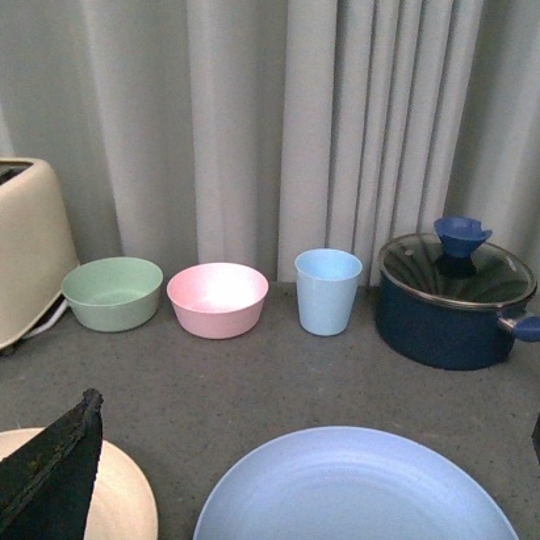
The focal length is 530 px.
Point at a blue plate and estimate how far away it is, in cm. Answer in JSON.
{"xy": [363, 526], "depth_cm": 38.6}
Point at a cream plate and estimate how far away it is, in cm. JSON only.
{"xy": [120, 518], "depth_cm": 37.3}
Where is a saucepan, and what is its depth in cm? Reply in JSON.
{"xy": [448, 333], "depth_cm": 52.9}
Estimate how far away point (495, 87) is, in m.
0.594
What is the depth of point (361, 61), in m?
0.550
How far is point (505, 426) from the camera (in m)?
0.485
